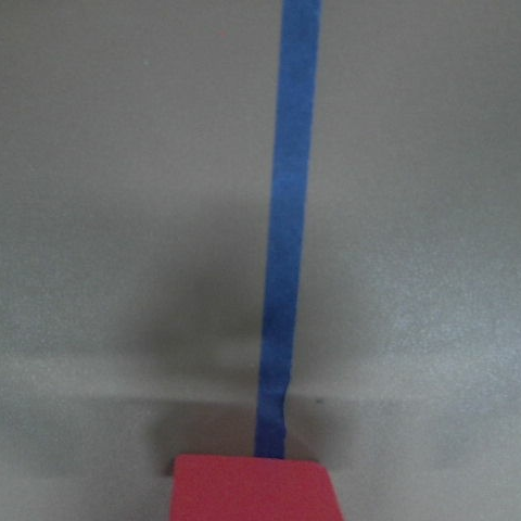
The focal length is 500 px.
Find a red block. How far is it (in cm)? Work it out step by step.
Position in the image: (215, 487)
Endpoints: (174, 487), (332, 487)
Size in the image = 332 - 174 = 158 px
True size ≈ 4.6 cm
Distance from the camera = focal length × true size / size in the image = 500 × 4.6 / 158 = 14.6 cm
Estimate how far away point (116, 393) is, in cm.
16.2
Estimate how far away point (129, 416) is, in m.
0.16
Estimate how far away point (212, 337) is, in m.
0.16
